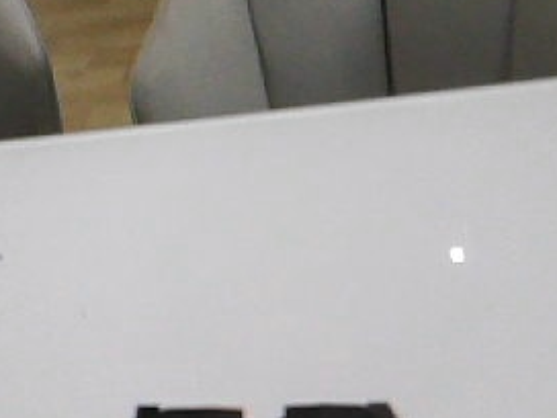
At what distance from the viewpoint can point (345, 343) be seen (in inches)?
24.18

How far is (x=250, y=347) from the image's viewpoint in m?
0.62

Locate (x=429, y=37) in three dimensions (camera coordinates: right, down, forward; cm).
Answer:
(14.8, -16.8, 99.7)

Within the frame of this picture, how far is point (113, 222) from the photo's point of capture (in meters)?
0.76

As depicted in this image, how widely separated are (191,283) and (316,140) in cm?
19.5

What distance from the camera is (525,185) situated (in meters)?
0.73

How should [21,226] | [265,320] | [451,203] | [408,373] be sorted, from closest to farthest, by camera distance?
[408,373]
[265,320]
[451,203]
[21,226]

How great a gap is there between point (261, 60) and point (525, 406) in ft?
1.80

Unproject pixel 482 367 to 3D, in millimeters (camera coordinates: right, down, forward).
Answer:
(116, 90, 580)

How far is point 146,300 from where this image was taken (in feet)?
2.22

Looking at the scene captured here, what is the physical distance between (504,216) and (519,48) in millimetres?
299

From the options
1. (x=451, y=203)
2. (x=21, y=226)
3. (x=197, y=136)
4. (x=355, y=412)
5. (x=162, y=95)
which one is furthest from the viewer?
(x=162, y=95)

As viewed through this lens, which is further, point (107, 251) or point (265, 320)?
point (107, 251)

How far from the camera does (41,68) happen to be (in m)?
1.06

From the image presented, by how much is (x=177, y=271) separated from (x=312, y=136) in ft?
0.63

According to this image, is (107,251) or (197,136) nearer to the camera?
(107,251)

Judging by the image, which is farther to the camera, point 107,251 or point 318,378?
point 107,251

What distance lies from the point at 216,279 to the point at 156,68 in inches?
13.24

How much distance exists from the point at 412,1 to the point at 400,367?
50.6 centimetres

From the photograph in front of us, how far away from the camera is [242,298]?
665 mm

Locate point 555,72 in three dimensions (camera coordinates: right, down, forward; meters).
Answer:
(0.249, -0.122, 0.917)

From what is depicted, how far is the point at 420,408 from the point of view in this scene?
56.0cm

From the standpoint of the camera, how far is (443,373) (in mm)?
581
